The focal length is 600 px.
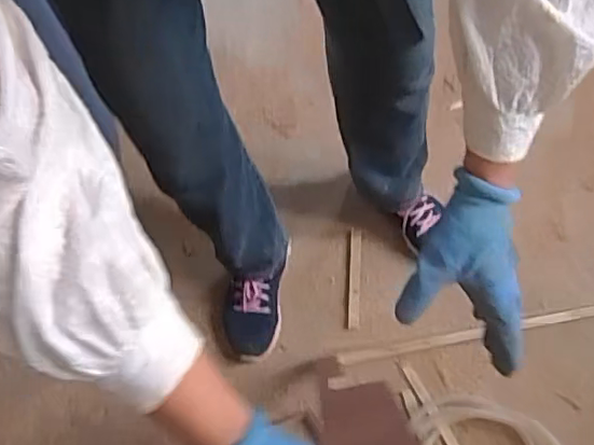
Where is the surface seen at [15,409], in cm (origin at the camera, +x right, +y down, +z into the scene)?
(-49.0, 33.4, 108.4)

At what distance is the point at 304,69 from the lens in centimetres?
135.3

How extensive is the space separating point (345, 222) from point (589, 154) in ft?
1.700

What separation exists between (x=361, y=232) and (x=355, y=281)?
105 millimetres

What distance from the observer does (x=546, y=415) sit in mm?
958

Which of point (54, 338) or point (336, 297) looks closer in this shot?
point (54, 338)

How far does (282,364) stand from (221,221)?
1.055ft

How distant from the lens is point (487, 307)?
19.70 inches

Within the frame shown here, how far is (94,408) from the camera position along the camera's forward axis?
3.507 feet

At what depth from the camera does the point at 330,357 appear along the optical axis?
104.5 centimetres

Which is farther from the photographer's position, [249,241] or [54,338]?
[249,241]

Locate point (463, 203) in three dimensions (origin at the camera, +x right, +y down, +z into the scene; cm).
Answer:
(13.1, -1.4, 47.2)

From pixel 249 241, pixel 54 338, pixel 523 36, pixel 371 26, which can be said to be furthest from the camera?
pixel 249 241

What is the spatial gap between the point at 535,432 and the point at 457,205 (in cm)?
65.7

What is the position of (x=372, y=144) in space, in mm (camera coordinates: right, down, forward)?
(114, -110, 910)

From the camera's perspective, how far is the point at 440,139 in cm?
129.4

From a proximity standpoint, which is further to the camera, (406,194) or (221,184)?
(406,194)

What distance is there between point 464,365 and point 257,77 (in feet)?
2.535

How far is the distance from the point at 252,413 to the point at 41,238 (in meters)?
0.160

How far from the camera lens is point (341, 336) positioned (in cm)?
106.9

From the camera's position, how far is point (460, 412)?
980 millimetres

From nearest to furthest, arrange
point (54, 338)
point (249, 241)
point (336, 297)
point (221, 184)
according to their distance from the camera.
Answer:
point (54, 338) → point (221, 184) → point (249, 241) → point (336, 297)

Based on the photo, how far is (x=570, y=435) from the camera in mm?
939
